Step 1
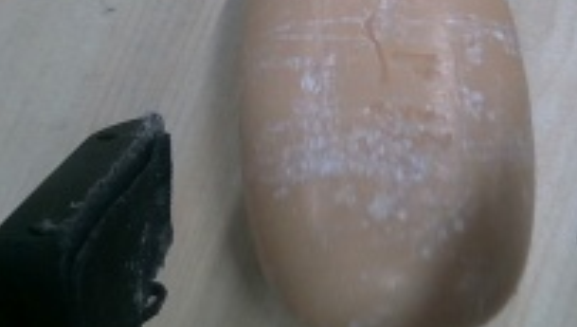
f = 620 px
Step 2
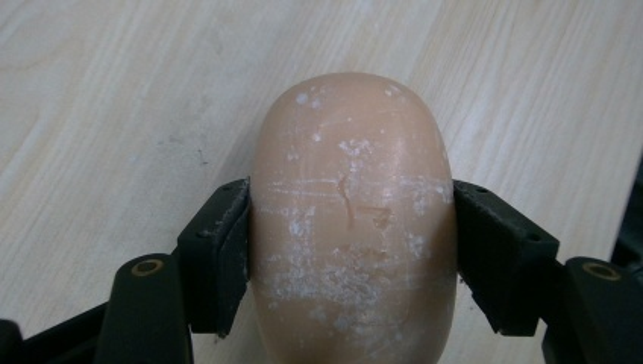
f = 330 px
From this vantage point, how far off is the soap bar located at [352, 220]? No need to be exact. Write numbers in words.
eight centimetres
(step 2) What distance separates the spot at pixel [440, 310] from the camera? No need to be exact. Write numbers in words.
eight centimetres
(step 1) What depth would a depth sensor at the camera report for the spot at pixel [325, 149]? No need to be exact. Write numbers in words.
eleven centimetres
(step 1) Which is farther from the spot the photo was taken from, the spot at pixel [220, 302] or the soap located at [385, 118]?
the spot at pixel [220, 302]
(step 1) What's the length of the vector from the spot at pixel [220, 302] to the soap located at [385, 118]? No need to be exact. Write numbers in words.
five centimetres
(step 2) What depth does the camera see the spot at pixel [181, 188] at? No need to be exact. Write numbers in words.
thirteen centimetres
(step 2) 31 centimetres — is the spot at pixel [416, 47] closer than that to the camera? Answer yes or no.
yes
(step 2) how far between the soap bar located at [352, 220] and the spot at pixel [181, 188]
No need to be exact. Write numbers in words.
eight centimetres
